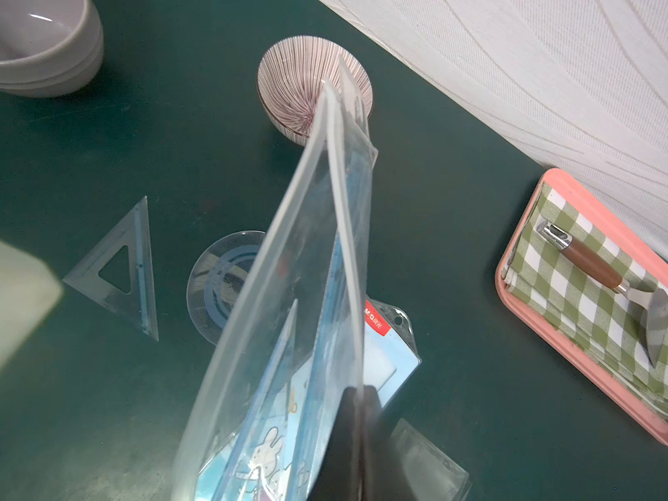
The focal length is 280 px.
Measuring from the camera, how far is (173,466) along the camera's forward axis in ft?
0.779

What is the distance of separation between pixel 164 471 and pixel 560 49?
0.551m

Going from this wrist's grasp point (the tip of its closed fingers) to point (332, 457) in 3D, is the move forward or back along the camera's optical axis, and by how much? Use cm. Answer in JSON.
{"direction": "back", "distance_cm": 2.9}

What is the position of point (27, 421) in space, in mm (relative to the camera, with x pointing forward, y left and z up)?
(225, 221, -115)

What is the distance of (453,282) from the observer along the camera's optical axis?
1.049 feet

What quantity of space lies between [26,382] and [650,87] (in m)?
0.639

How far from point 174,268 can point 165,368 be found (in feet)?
0.261

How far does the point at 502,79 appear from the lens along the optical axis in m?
0.361

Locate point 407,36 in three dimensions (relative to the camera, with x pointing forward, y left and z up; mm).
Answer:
(379, -103, 278)

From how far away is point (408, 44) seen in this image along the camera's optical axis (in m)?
0.383

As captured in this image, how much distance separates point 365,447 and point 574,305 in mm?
399

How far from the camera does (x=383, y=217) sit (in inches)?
12.71

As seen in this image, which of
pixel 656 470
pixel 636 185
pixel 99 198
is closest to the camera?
pixel 99 198

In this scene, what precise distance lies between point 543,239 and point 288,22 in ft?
1.388

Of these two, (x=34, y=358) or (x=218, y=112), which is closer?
(x=34, y=358)

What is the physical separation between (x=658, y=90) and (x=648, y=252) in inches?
8.55

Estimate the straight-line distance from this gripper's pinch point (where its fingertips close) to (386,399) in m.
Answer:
0.198

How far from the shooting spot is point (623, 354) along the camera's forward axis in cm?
33.3

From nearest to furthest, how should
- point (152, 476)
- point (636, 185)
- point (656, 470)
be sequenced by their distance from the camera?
point (152, 476)
point (656, 470)
point (636, 185)

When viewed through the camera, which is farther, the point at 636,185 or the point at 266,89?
the point at 636,185

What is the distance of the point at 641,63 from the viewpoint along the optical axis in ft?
0.891

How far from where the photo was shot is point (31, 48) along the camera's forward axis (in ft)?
0.904

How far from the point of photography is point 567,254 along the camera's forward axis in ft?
1.120

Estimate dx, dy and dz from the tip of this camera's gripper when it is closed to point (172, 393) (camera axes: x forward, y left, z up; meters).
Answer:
(0.149, 0.140, -0.061)

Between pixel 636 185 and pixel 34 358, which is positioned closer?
pixel 34 358

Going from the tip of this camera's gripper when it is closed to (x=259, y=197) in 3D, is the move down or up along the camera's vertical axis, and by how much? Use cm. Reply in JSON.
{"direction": "up", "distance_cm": 10.1}

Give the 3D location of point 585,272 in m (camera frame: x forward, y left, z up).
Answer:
(0.345, -0.332, -0.027)
